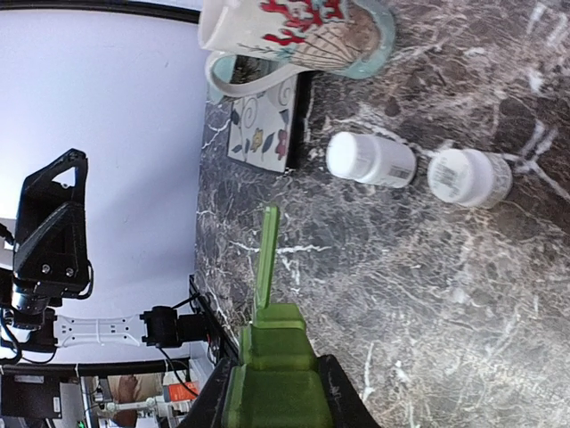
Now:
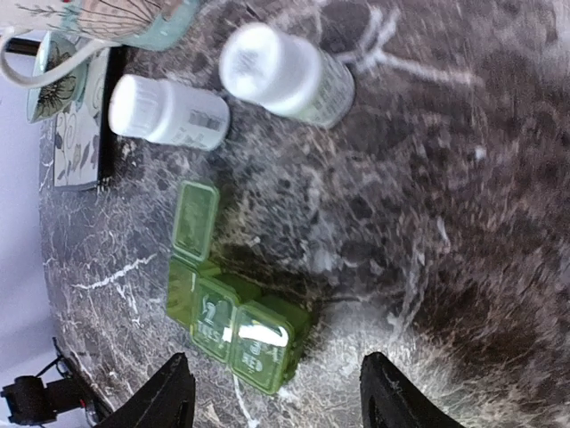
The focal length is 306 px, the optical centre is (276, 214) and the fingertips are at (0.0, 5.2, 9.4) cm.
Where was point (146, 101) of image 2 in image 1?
[363, 160]
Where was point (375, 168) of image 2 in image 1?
[508, 248]
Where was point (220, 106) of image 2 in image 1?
[410, 159]
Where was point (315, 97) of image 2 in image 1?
[484, 201]
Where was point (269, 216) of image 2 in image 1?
[430, 253]
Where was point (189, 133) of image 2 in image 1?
[386, 181]
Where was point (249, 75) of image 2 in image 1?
[448, 187]
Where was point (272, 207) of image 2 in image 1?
[434, 248]
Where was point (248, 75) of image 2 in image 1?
[447, 186]
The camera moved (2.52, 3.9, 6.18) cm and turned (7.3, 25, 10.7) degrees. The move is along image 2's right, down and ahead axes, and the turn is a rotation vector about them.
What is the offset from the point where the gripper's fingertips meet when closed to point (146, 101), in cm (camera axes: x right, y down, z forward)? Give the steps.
Same point in image 1: (363, 160)
Lens distortion: too large to triangulate
Depth: about 12.1 cm
Right of the camera: about -5.8 cm
Down from the camera: about -5.0 cm
From the fingertips = (right, down, depth) - fingertips = (-5.8, -5.0, 12.1) - (0.0, 5.2, 9.4) = (-5.8, -10.2, 2.7) cm
Is that point where the fingertips would close? no
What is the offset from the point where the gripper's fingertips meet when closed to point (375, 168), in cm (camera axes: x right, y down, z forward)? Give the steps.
Same point in image 1: (508, 248)
Lens distortion: significant, but it mostly cancels in the depth
Corrected for the turn = (508, 248) rotated by (-7.3, -25, -10.7) degrees = (349, 253)
Disparity in y = 253 - 168 = 85 px
Pixels from centre = 253 - 214 = 39 px
Depth = (focal length * move down - pixels from centre * move ahead) / disparity = (306 * 3.9 - 39 * 6.18) / 85 = (1193.4 - 241.02) / 85 = 952.38 / 85 = 11.2 cm
Right of the camera: about 3.8 cm
Down from the camera: about -1.8 cm
From the fingertips = (right, down, depth) - fingertips = (3.8, -1.8, 11.2) - (0.0, 5.2, 9.4) = (3.8, -7.0, 1.8) cm
Is that point where the fingertips would close? no
